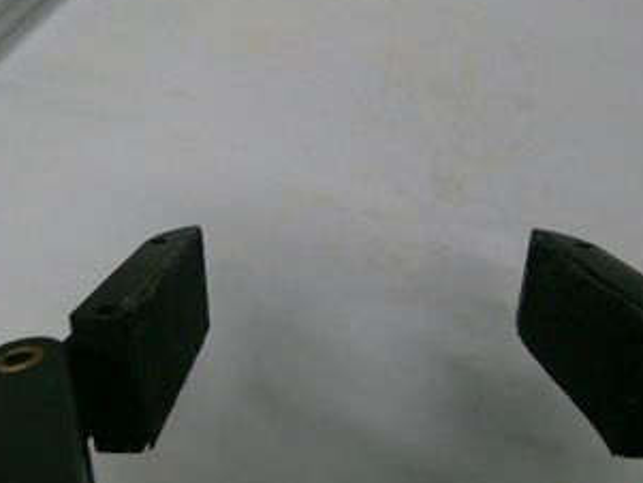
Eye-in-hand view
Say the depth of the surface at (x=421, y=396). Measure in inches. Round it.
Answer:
approximately 5 inches
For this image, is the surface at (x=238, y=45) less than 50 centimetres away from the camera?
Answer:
yes
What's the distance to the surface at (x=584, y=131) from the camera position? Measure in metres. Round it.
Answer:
approximately 0.17 metres
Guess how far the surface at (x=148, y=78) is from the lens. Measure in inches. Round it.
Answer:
approximately 7 inches
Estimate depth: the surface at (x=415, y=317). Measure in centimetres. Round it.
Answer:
approximately 13 centimetres
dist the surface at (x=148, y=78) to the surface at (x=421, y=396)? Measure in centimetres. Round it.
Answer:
approximately 15 centimetres
